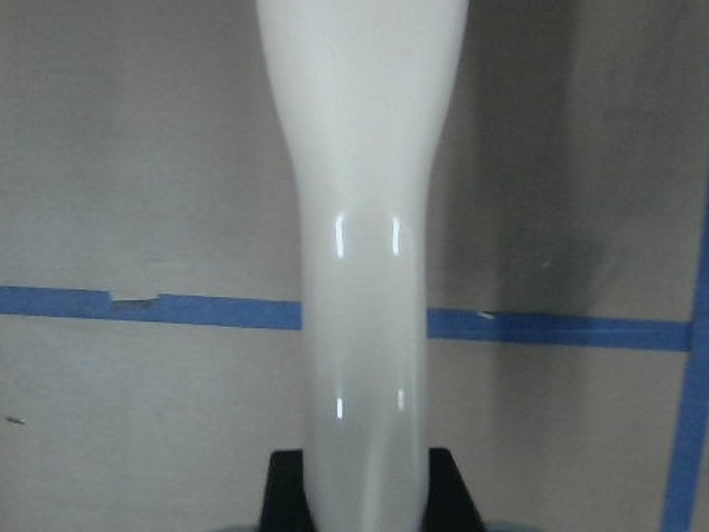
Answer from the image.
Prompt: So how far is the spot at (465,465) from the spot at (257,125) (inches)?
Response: About 5.2 inches

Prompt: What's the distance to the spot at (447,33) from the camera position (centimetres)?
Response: About 12.7 centimetres

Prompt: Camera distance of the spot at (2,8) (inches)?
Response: About 8.2 inches

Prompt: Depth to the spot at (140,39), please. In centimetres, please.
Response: About 21.0 centimetres

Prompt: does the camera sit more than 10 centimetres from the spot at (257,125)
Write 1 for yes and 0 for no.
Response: 1

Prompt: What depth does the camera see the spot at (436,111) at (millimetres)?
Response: About 131 millimetres

